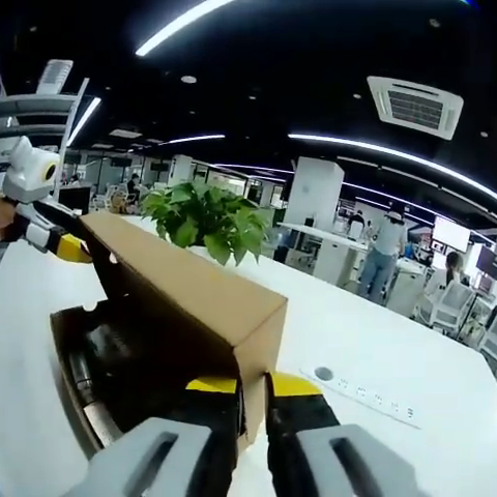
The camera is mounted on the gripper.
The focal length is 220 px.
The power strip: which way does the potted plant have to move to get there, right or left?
right
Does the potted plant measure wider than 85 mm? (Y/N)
Y
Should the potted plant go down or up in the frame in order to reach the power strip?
down
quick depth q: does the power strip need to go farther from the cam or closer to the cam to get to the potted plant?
farther
